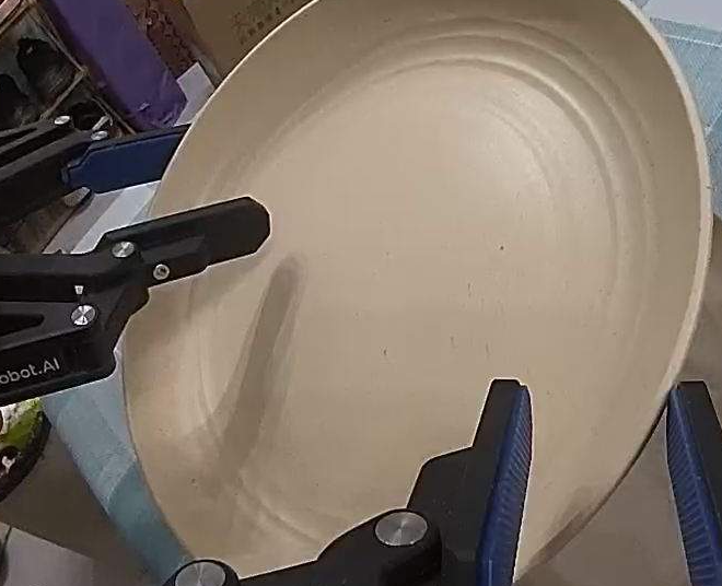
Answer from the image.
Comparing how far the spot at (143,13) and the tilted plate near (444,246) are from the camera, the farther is the spot at (143,13).
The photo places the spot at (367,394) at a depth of 186 millimeters.
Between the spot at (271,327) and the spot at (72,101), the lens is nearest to the spot at (271,327).
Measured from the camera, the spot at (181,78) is 1634 millimeters away.
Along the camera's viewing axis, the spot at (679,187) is 134 millimeters out.
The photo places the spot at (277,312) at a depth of 218 millimeters.
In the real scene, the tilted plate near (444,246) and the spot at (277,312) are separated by 63 millimeters, point to point.
